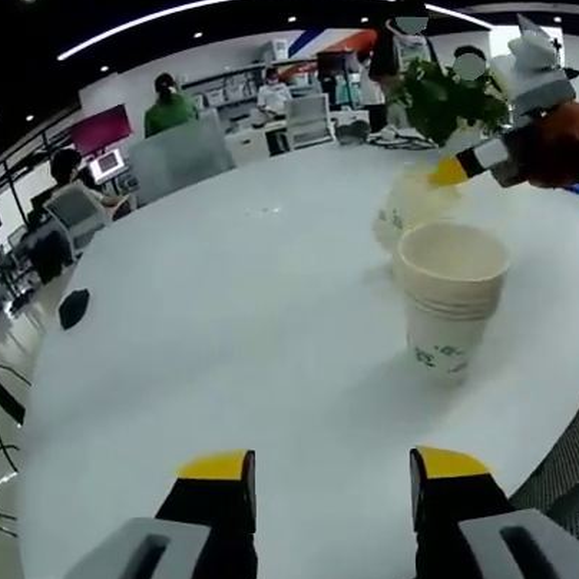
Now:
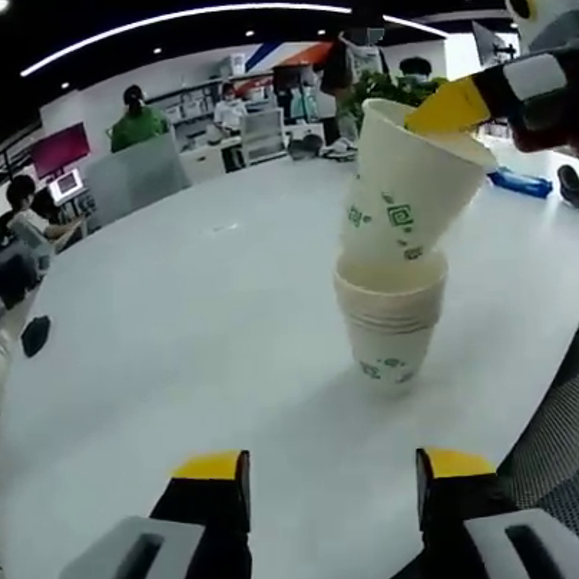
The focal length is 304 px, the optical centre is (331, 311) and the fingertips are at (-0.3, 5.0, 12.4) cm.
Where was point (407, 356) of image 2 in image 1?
[464, 344]
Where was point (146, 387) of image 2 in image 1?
[184, 368]
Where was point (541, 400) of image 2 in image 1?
out of view
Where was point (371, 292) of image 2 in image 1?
[436, 275]
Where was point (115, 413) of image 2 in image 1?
[148, 393]
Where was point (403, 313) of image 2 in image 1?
[463, 299]
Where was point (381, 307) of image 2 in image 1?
[444, 292]
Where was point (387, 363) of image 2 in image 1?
[444, 351]
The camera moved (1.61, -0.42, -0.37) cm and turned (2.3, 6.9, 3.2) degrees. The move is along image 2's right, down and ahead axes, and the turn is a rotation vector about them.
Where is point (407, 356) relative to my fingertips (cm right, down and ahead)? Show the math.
In image 1: (464, 344)
Lens distortion: too large to triangulate
Depth ≈ 20.7 cm
Right of the camera = (x − centre x) × depth / focal length = (407 − 331) × 20.7 / 304 = 5.2 cm
Down from the camera = (y − centre y) × depth / focal length = (356 − 311) × 20.7 / 304 = 3.1 cm
From the fingertips = (right, down, depth) − fingertips = (5.2, 3.1, 20.7) − (-0.3, 5.0, 12.4) = (5.5, -1.9, 8.3) cm
Between the fingers? no
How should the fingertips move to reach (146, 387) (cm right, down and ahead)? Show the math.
In image 1: (184, 368)
Lens distortion: too large to triangulate
Depth ≈ 26.8 cm
Right of the camera ≈ -19.4 cm
Down from the camera ≈ 8.0 cm
From the fingertips = (right, down, depth) − fingertips = (-19.4, 8.0, 26.8) − (-0.3, 5.0, 12.4) = (-19.1, 3.0, 14.4) cm
Between the fingers? no
